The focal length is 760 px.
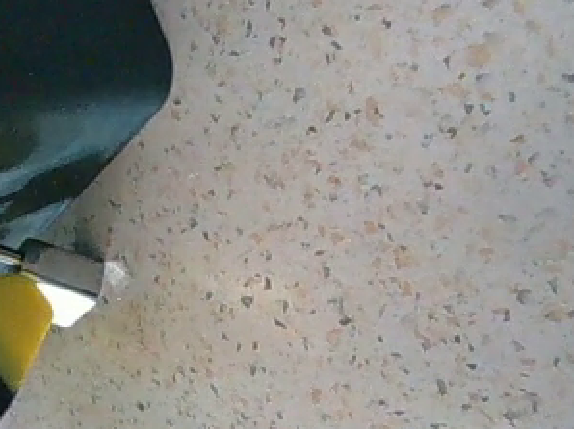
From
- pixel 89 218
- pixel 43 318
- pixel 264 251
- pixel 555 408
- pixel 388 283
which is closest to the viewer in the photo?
pixel 555 408

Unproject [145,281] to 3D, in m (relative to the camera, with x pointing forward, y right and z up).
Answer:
(0.223, -0.042, -0.020)

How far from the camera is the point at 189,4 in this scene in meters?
0.188

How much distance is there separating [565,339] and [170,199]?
0.110 metres

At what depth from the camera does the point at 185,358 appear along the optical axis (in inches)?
8.45

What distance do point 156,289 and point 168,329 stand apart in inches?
0.49

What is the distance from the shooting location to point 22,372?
187mm

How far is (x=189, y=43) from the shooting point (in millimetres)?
191

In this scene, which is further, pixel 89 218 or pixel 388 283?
pixel 89 218

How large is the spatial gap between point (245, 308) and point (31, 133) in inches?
2.69

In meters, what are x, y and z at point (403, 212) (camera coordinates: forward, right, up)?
(0.155, 0.022, 0.000)

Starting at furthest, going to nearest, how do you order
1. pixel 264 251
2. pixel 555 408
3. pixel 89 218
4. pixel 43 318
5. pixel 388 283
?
pixel 89 218, pixel 43 318, pixel 264 251, pixel 388 283, pixel 555 408

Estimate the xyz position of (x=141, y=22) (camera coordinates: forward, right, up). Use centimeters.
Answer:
(19.3, -3.7, 4.8)

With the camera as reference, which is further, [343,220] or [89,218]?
[89,218]

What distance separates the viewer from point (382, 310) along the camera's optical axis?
0.531 feet

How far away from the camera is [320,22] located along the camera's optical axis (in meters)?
0.162

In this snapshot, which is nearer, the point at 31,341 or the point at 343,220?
the point at 343,220

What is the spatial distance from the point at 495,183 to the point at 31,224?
0.525ft

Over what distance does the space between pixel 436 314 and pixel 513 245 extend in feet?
0.072

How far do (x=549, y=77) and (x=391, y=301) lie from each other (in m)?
0.053

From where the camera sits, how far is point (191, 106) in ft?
0.637

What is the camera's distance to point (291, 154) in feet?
0.569

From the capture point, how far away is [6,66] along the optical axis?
0.163 meters
